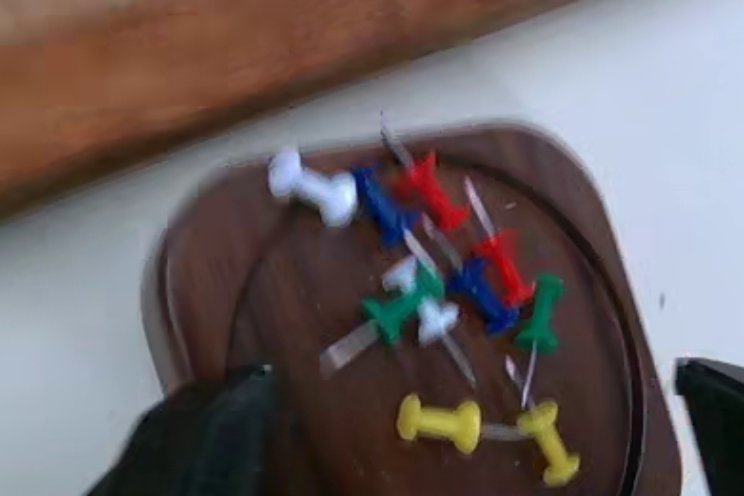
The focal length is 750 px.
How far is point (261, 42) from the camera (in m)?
0.116
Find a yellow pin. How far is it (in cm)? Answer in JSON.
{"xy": [459, 424], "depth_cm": 12.5}
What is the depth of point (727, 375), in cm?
9.0
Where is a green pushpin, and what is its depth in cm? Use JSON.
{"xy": [387, 318], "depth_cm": 12.2}
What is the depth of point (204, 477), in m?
0.071
